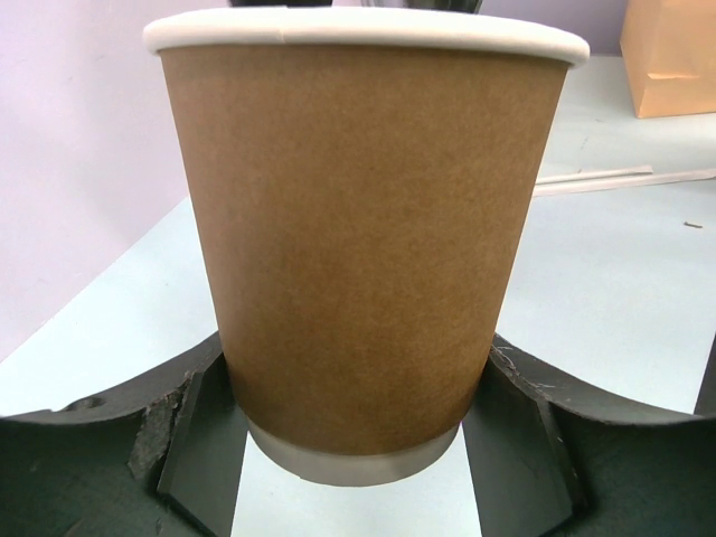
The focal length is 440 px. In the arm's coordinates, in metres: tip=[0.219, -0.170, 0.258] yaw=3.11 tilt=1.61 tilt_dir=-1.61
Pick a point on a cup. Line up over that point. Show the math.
Cup: pixel (358, 235)
Going straight down, the gripper lands at: (448, 507)
Offset right in the picture ≈ 0.021 m (measured parallel to the ground, though from here the point appears left of the landing spot)
Offset up in the picture ≈ -0.036 m (measured parallel to the ground, though from here the point appears above the landing spot)
Picture right, in the arm's axes = (cos(yaw), sin(yaw)) = (cos(3.11), sin(3.11)) = (-1.000, 0.032)
Picture up, in the arm's axes = (-sin(yaw), cos(yaw)) = (-0.032, -1.000)
Move = offset right × picture right + offset up × picture up = 0.021 × (-1.000, 0.032) + (-0.036) × (-0.032, -1.000) = (-0.020, 0.037) m
Target = tip + move = (0.219, -0.170) + (-0.020, 0.037) = (0.199, -0.133) m
Distance to move = √((-0.020)² + 0.037²) = 0.042 m
Lined up to begin with (within 0.02 m)? 0.042 ≥ 0.02, so no
